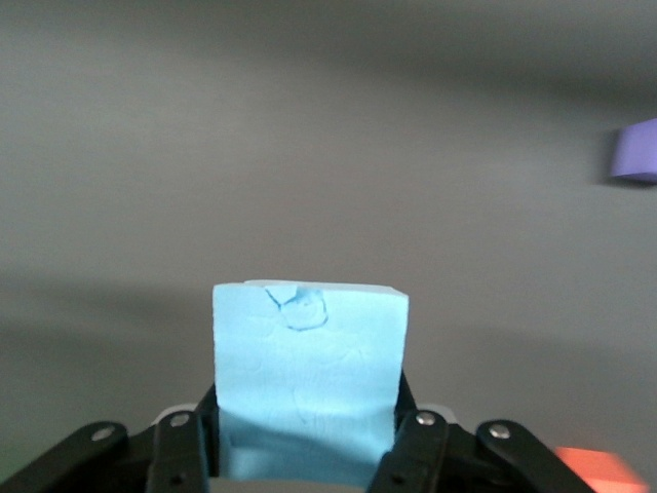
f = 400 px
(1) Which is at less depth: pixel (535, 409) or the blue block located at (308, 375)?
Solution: The blue block located at (308, 375)
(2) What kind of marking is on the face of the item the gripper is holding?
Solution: It has a cracked, dented patch near its top edge.
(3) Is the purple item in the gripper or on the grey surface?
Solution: Surface
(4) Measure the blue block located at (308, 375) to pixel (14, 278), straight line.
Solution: 595 millimeters
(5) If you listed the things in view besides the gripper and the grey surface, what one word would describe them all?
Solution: Blocks
